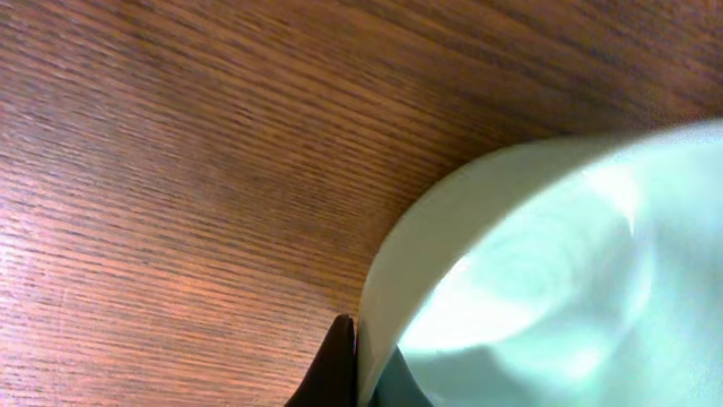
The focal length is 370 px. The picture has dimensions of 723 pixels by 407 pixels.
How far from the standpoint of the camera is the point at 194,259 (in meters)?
0.095

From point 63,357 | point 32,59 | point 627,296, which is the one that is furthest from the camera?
point 627,296

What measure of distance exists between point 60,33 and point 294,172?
0.055m

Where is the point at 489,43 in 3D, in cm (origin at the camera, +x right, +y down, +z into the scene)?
(3.2, -4.0, 9.1)

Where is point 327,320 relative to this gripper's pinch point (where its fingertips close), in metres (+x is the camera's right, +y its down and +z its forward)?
(-0.010, 0.001, 0.014)

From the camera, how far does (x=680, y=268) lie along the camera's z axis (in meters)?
0.122

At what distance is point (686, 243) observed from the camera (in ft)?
0.389

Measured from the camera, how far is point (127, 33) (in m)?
0.075

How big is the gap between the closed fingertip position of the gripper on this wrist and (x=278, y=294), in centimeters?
2.5

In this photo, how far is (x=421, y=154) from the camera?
0.317 ft

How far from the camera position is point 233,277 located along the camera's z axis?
3.88 inches

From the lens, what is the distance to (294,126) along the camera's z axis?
0.289 ft

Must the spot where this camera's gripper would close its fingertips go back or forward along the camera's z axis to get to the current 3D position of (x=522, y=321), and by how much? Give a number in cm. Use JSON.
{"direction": "forward", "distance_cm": 2.5}

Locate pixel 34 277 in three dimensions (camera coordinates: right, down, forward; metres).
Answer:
(-0.080, 0.018, 0.089)

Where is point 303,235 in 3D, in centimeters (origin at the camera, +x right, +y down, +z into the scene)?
(-1.6, 0.8, 9.8)

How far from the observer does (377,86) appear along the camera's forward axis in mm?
89

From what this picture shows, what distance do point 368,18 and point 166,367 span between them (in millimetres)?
108

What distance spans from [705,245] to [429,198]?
0.317ft

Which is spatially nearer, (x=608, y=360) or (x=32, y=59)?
(x=32, y=59)

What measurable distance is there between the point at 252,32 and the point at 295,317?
0.075 m

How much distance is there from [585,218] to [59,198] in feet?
0.458

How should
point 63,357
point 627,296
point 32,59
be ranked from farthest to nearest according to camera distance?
1. point 627,296
2. point 63,357
3. point 32,59

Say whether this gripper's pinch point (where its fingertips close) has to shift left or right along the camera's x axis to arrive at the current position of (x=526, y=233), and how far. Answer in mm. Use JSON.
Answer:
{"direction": "right", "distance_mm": 49}

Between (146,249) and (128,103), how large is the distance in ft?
0.117

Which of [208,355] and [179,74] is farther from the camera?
[208,355]

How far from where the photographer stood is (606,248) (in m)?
0.116
